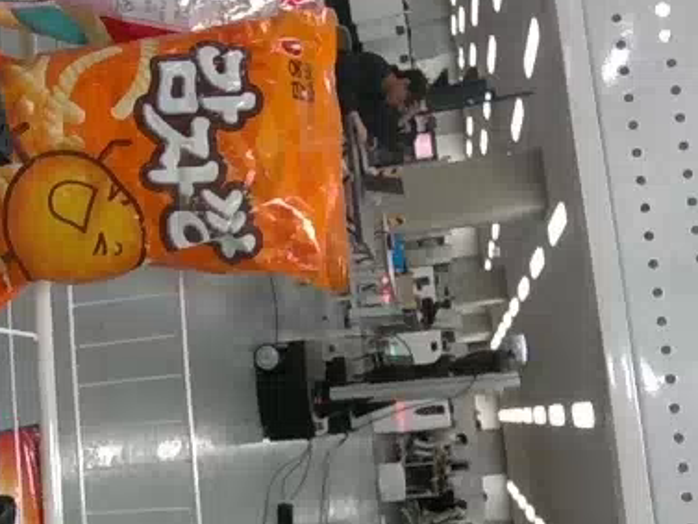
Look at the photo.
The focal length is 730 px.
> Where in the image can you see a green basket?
No green basket in view, so I can't say.
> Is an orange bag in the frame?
yes
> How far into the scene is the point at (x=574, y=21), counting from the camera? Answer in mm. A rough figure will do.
~441mm
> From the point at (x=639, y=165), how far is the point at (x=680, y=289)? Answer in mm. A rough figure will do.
~72mm
